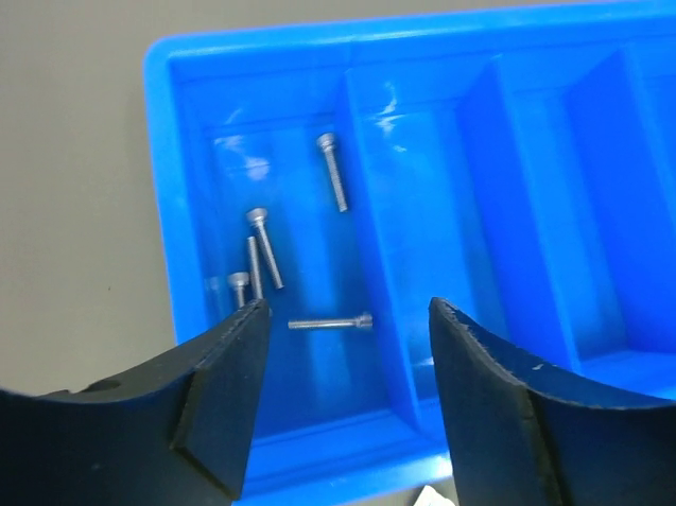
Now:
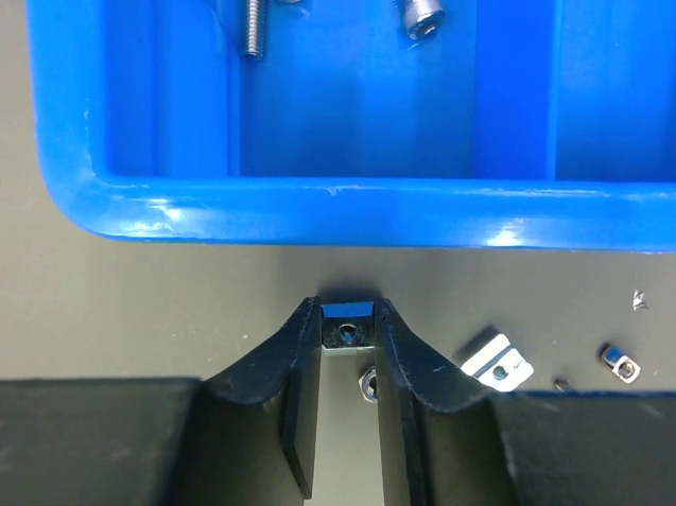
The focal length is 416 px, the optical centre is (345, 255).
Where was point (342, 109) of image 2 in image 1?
[304, 373]
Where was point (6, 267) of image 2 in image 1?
out of view
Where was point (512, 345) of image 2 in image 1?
[436, 491]
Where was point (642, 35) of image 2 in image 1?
[455, 298]
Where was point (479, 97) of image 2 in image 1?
[380, 351]
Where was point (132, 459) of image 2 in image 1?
on the gripper
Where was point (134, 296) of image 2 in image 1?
out of view
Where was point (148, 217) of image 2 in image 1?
out of view
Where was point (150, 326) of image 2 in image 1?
out of view
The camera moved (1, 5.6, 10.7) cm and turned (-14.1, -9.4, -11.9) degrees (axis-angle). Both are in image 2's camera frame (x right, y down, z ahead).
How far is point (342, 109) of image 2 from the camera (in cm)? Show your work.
In image 1: (304, 373)
Lens distortion: small
Corrected for the turn = (304, 373) rotated by (14.1, 9.4, 11.9) degrees = (360, 264)
Parallax in y = 264 - 109 = 155 px
Pixels from centre = 264 - 255 = 9 px
Depth = (focal length * move down - pixels from centre * move ahead) / parallax = (416 * 5.6 - 9 * 10.7) / 155 = (2329.6 - 96.3) / 155 = 2233.3 / 155 = 14.4 cm
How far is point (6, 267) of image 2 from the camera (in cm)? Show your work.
In image 1: out of view, so can't triangulate
Depth by eye: about 15.4 cm
